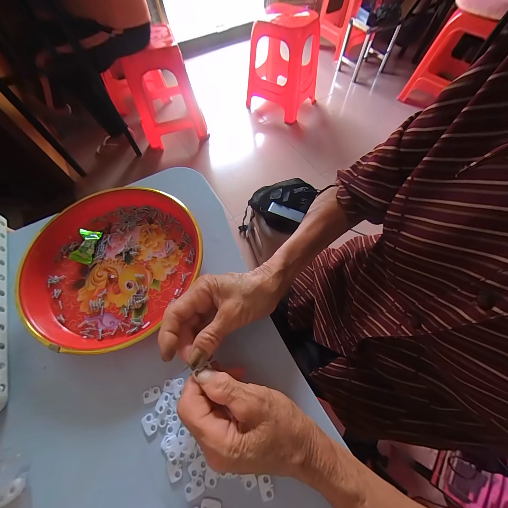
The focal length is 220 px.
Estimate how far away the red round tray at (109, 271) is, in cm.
29.0
